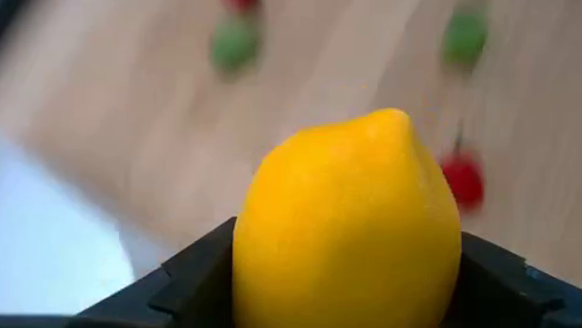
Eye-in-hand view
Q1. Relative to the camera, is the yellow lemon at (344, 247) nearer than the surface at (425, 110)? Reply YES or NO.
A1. YES

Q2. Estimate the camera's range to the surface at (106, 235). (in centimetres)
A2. ~27.4 centimetres

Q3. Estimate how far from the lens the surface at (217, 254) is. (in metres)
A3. ~0.079 metres

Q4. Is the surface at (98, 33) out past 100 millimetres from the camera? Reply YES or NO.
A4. YES

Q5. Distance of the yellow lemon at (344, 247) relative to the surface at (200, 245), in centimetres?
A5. ~3.3 centimetres

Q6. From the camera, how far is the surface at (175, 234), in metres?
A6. ~0.267 metres

